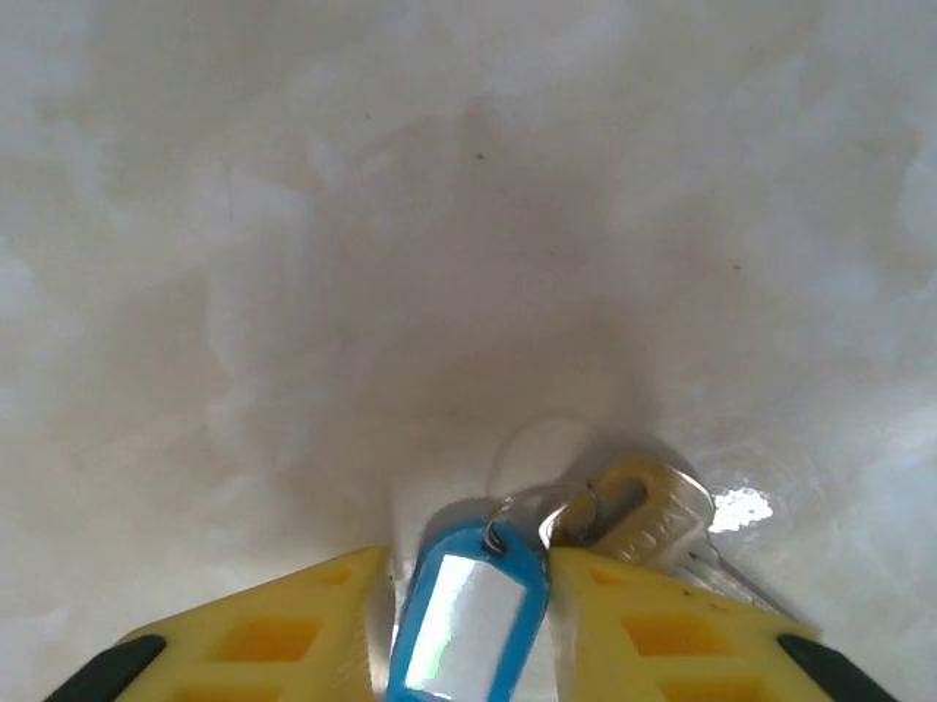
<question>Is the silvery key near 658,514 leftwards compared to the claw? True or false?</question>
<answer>false</answer>
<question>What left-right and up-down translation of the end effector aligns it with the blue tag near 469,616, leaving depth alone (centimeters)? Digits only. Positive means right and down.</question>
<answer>-0.1, +0.2</answer>
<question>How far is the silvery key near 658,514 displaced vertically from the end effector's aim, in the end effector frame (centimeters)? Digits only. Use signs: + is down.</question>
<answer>-1.2</answer>
